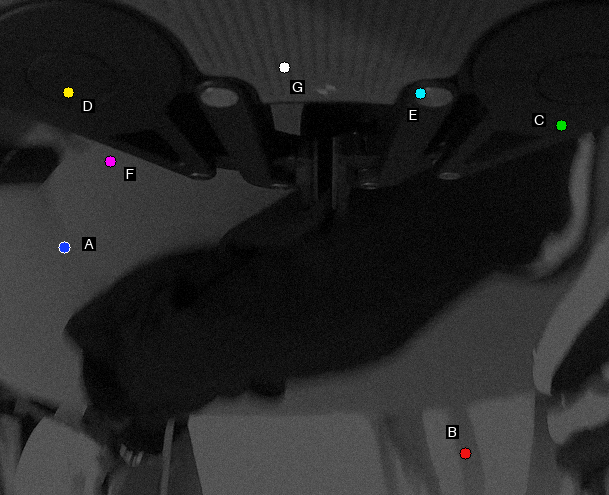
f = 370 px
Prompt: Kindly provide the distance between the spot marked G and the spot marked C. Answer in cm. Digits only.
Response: 5.9

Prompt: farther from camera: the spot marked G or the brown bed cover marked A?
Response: brown bed cover marked A

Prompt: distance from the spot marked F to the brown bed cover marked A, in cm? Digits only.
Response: 13.8

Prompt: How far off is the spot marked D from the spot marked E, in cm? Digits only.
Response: 6.9

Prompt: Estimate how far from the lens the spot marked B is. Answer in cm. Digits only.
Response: 67.7

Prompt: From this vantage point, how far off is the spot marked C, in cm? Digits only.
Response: 6.2

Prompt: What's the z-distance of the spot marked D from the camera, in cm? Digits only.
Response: 5.8

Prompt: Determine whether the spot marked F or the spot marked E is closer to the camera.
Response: spot marked E

